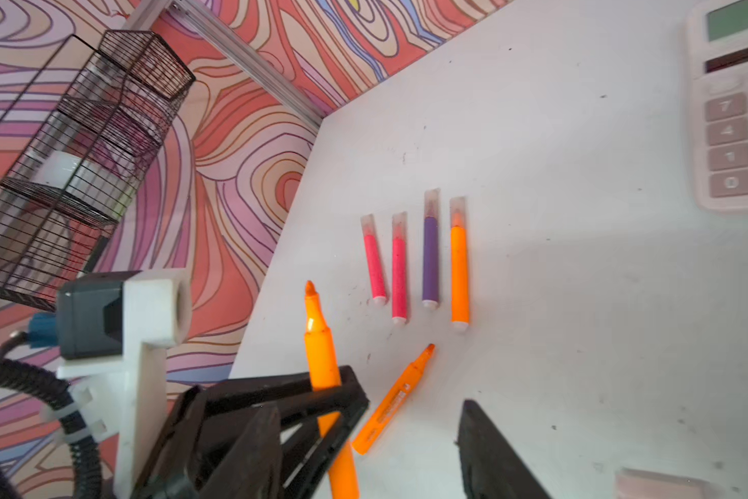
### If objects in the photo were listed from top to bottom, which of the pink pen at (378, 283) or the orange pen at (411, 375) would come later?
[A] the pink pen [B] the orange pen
B

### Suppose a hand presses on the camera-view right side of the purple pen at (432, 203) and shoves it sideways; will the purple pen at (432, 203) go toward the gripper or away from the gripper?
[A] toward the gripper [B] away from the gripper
A

